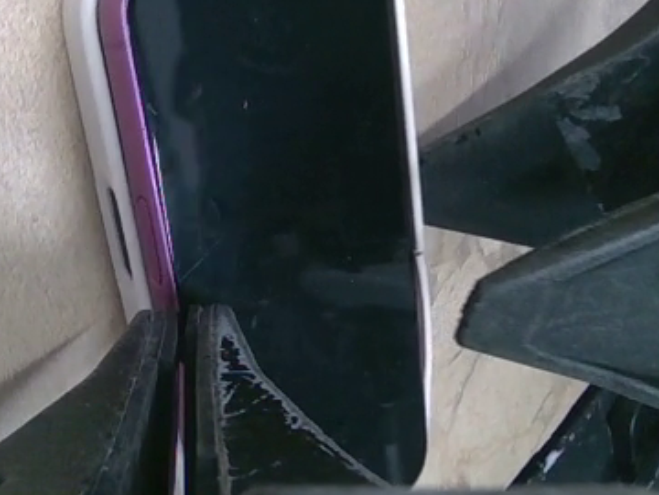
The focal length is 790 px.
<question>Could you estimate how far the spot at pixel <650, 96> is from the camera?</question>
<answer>19.9cm.</answer>
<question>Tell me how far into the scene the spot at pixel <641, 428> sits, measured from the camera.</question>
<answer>37.3cm.</answer>
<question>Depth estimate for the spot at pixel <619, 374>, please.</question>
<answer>15.2cm.</answer>
